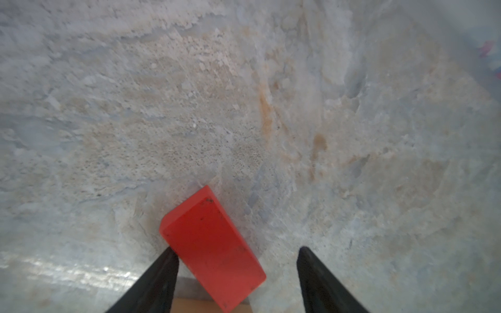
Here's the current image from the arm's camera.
(1) How far to the left or right of where the gripper is pointing is the red block?
Solution: 2.0 cm left
(2) Need depth of the red block from the camera.
Solution: 8.6 cm
(3) Does pointing the jaws straight at the red block require an upward or a downward shift in the gripper camera image?
Solution: up
